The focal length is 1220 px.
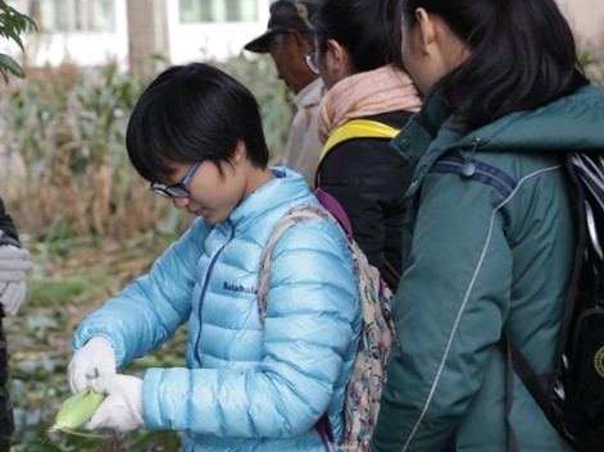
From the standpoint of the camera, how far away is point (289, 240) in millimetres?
2149

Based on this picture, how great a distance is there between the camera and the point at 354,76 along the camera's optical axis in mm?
3144

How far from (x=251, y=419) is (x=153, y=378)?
19cm

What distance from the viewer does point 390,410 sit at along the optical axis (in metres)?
1.94

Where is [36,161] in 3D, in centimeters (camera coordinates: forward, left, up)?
(963, 211, 51)

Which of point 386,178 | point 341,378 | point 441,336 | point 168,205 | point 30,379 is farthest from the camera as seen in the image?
point 168,205

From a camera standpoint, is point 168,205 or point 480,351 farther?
point 168,205

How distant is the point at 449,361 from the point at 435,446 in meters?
0.16

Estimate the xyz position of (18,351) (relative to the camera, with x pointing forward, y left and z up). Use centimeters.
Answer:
(681, 161, -71)

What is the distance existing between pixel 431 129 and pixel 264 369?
512 millimetres

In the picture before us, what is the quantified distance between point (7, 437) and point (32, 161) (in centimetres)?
674

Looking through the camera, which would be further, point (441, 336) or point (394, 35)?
point (394, 35)

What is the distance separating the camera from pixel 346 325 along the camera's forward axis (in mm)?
2145

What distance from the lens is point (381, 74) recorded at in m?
3.13

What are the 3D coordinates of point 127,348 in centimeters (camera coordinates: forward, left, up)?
(236, 34, -24)

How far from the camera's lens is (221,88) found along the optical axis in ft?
7.26

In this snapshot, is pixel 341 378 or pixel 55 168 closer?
pixel 341 378

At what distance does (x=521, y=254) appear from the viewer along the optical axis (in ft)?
6.31

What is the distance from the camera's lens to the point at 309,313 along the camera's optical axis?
2.09m

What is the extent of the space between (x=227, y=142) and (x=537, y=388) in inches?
27.7

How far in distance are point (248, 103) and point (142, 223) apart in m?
7.39

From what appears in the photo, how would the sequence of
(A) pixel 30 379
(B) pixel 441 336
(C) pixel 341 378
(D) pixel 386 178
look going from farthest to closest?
(A) pixel 30 379, (D) pixel 386 178, (C) pixel 341 378, (B) pixel 441 336

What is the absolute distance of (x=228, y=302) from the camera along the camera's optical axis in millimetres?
2197
